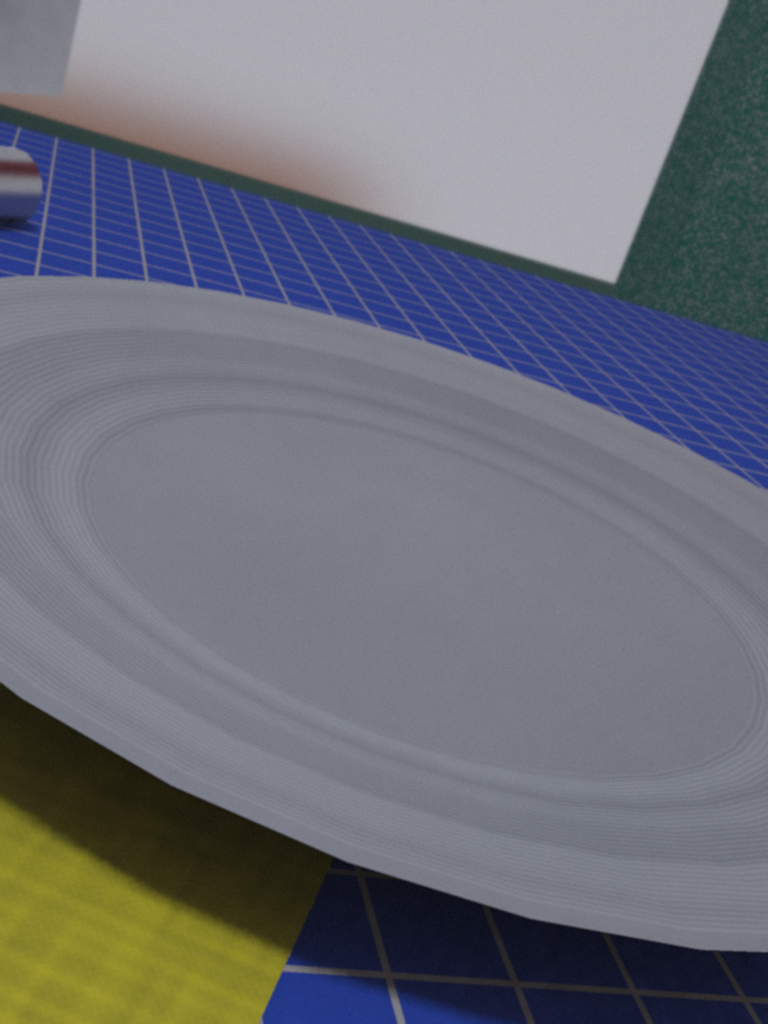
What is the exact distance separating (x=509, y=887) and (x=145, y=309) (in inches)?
8.95

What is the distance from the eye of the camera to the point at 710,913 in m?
0.159

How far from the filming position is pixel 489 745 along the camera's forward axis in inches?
8.15

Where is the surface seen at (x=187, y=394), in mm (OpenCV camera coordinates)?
(-52, -31, 312)

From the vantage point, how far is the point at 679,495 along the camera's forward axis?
1.139ft

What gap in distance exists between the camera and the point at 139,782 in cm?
17.5

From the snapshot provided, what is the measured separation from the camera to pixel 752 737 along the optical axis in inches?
9.44

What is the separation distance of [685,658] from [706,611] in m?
0.033

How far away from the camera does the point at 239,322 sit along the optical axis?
0.354m

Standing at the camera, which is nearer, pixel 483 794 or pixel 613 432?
pixel 483 794

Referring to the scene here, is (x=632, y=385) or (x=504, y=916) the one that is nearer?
(x=504, y=916)

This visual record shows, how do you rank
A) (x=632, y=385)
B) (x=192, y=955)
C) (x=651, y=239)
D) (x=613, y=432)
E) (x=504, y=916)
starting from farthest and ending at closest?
(x=651, y=239) → (x=632, y=385) → (x=613, y=432) → (x=504, y=916) → (x=192, y=955)

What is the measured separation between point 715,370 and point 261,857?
507 millimetres

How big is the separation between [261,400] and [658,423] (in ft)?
0.680

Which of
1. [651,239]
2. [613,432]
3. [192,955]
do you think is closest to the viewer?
[192,955]

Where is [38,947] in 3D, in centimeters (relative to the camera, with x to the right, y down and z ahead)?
(-4.1, 5.2, 14.1)

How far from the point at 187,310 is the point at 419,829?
22.0 centimetres

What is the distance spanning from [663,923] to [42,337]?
0.209m

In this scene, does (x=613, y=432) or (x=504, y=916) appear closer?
(x=504, y=916)

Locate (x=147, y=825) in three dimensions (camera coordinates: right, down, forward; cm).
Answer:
(-3.3, 4.4, 16.7)

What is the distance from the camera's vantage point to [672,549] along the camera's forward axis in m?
0.323

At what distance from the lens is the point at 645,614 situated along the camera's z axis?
282mm

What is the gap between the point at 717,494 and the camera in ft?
1.149
